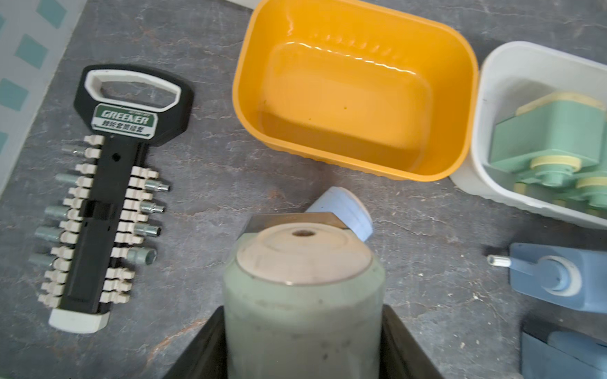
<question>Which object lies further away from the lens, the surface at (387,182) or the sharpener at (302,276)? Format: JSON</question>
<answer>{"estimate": "surface at (387,182)"}</answer>
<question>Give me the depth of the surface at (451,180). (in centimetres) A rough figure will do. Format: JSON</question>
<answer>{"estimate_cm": 30}</answer>
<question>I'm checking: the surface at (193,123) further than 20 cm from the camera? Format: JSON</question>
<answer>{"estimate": true}</answer>
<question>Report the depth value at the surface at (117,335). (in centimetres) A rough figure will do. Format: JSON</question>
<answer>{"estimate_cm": 25}</answer>
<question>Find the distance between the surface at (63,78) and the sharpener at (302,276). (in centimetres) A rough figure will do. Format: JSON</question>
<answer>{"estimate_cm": 40}</answer>
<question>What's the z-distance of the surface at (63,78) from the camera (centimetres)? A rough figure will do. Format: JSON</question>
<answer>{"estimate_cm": 28}</answer>
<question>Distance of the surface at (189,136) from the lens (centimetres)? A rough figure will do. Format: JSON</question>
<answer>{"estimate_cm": 28}</answer>
